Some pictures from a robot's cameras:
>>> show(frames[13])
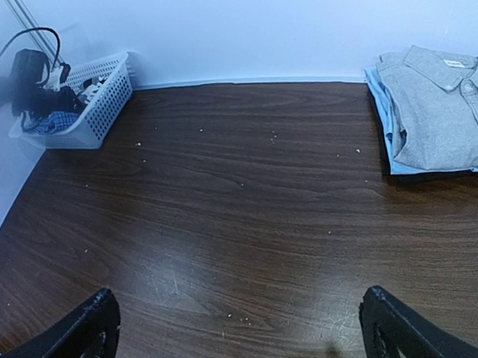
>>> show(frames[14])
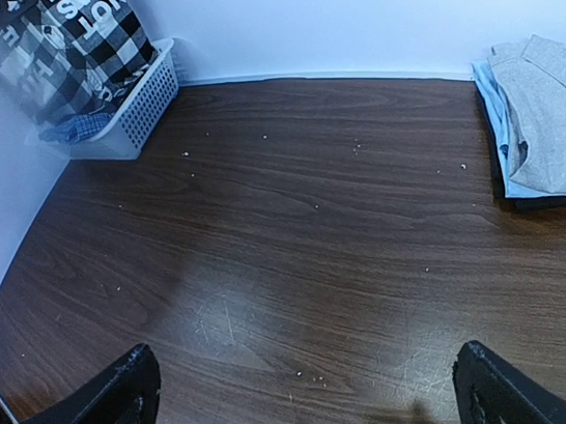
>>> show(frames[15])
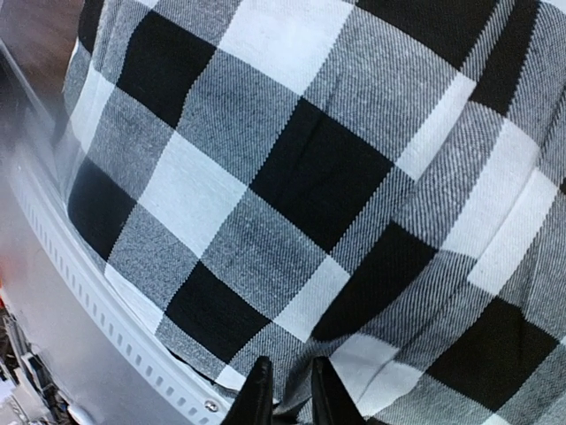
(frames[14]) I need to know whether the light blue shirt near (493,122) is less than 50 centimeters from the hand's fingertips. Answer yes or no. Yes
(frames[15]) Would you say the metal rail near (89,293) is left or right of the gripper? Left
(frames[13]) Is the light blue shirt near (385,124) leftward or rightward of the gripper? Right
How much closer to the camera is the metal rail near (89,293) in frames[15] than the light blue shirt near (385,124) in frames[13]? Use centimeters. 17.6 centimeters
